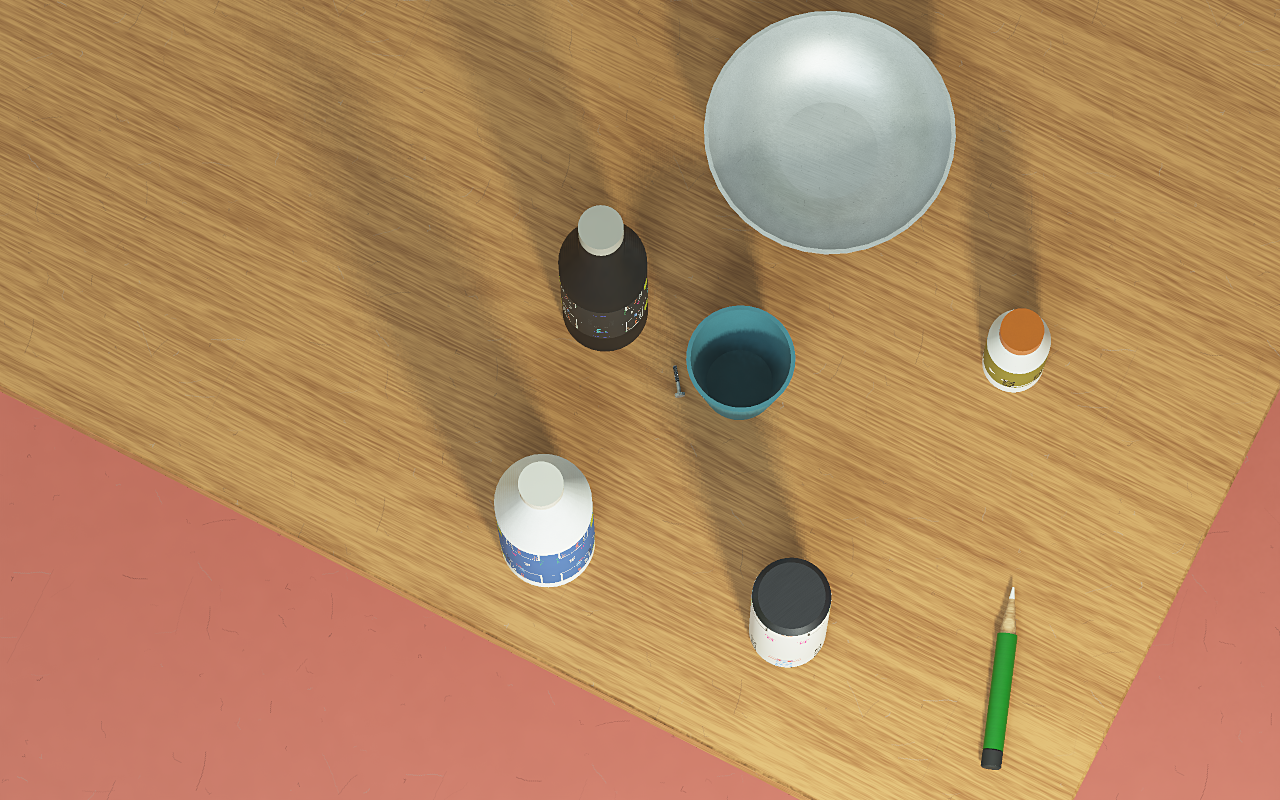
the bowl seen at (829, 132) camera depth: 3.61 m
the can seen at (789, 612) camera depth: 3.40 m
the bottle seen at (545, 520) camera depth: 3.39 m
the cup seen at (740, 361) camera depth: 3.57 m
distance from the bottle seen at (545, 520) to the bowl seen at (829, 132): 0.40 m
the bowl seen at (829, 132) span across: 0.17 m
